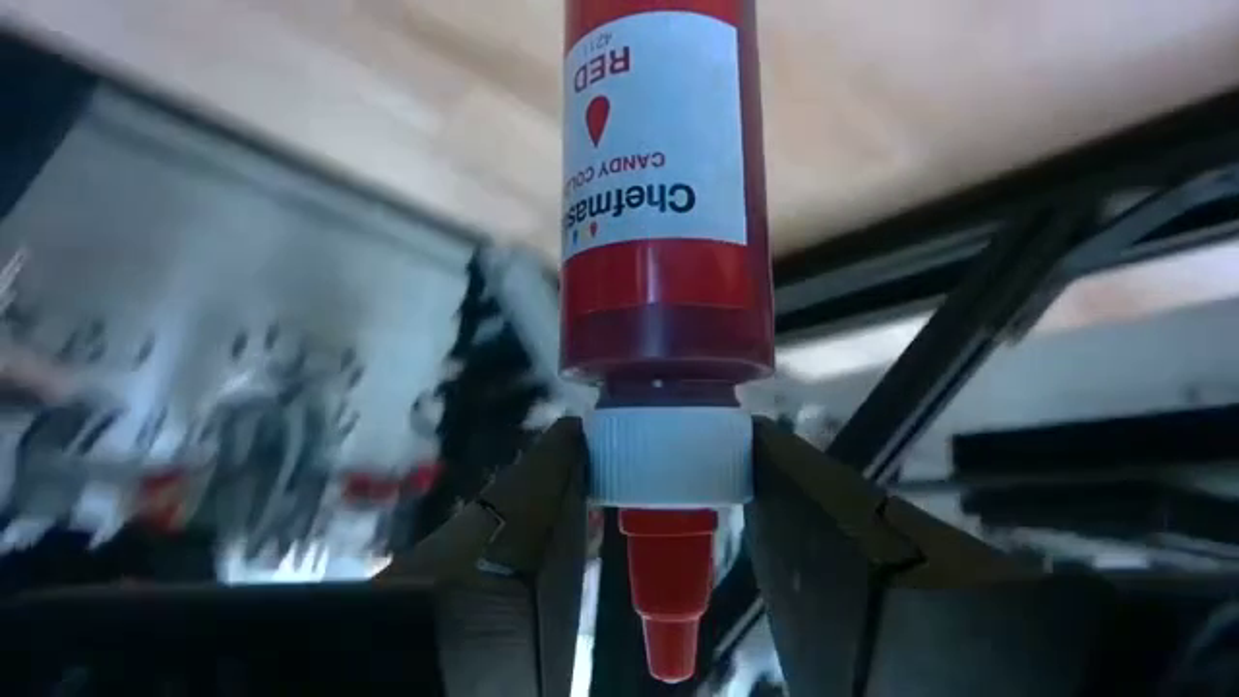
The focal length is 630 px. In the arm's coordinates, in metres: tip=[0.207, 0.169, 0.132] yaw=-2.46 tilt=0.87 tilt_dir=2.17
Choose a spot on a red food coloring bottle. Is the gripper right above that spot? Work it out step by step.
Red food coloring bottle: pixel (663, 215)
Spot straight below the gripper: (678, 456)
Offset right in the image ≈ -0.007 m
Offset up in the image ≈ 0.025 m
Image right, in the arm's axes = (cos(yaw), sin(yaw)) = (cos(-2.46), sin(-2.46)) = (-0.777, -0.630)
Image up, in the arm's axes = (-sin(yaw), cos(yaw)) = (0.630, -0.777)
Move = offset right · image right + offset up · image up = -0.007 · (-0.777, -0.630) + 0.025 · (0.630, -0.777) = (0.021, -0.015) m
Goal = tip + move = (0.207, 0.169) + (0.021, -0.015) = (0.228, 0.154) m
Distance to move = √(0.021² + (-0.015)²) = 0.026 m
Lined up (within 0.02 m)? 0.026 ≥ 0.02, so no
